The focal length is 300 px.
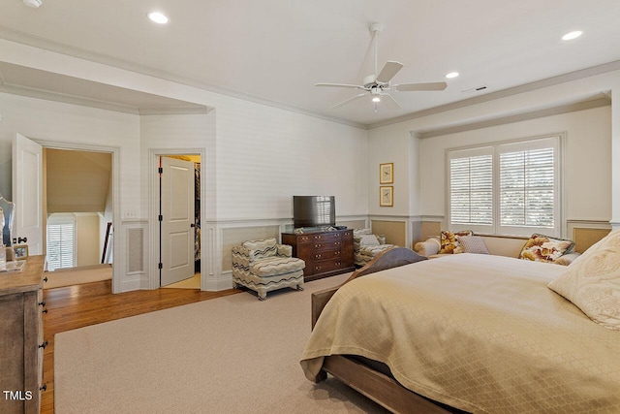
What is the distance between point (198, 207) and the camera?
6.31 meters

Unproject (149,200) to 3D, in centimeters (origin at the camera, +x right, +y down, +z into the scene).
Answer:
(-249, -11, 469)

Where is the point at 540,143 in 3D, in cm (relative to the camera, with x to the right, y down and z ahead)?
(360, -99, 472)

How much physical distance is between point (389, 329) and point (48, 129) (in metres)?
4.78

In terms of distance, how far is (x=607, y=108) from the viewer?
13.4 ft

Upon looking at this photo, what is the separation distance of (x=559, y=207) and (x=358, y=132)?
3794mm

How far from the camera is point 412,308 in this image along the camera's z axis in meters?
1.64

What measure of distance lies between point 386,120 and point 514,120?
7.46 ft

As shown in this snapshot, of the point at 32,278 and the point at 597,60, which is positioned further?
the point at 597,60

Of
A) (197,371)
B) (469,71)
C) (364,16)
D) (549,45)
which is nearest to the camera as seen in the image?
(197,371)

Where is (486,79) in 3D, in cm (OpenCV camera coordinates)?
(251, -181, 429)

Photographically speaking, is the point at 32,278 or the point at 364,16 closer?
the point at 32,278

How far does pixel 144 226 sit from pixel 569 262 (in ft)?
19.2

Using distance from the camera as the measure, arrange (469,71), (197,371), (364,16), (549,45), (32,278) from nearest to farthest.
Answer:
(32,278)
(197,371)
(364,16)
(549,45)
(469,71)

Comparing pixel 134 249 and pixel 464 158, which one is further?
pixel 464 158

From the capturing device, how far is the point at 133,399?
2020mm

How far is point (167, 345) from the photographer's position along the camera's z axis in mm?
2787

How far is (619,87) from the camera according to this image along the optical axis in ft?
12.2

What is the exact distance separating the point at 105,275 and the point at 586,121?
8.07 meters

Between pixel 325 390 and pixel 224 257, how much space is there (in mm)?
3035

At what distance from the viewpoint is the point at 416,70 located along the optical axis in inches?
157

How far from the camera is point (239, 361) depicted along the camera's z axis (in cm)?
250

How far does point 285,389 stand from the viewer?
82.7 inches
